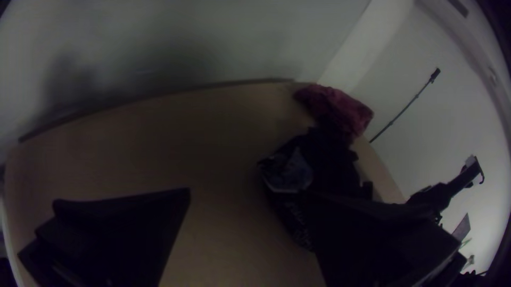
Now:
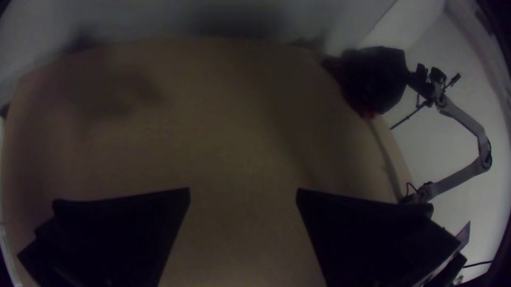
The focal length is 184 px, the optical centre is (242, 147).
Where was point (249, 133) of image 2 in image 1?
[222, 201]
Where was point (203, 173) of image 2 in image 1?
[185, 246]
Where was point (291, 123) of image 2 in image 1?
[263, 179]
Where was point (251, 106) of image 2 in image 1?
[222, 172]
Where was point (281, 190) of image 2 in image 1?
[257, 248]
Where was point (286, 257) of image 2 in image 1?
out of view
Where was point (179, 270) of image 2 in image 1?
out of view
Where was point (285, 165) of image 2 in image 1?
[259, 224]
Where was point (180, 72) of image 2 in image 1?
[151, 146]
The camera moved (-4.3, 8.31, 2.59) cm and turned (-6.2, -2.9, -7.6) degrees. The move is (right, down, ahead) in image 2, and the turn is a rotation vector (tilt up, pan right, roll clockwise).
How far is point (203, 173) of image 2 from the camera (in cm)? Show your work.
Match in image 1: (185, 246)
Lens distortion: too large to triangulate
Depth by eye ≈ 24.9 cm
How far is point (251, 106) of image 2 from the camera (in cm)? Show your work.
Match in image 1: (222, 172)
Lens distortion: small
Corrected for the turn = (222, 172) rotated by (6.2, 2.9, 7.6) degrees = (230, 150)
Disparity in y = 150 − 106 = 44 px
Pixels from centre = 150 − 147 = 3 px
Depth = (focal length × move down − pixels from centre × move ahead) / disparity = (184 × 8.31 − 3 × 2.59) / 44 = (1529.04 − 7.77) / 44 = 1521.27 / 44 = 34.6 cm
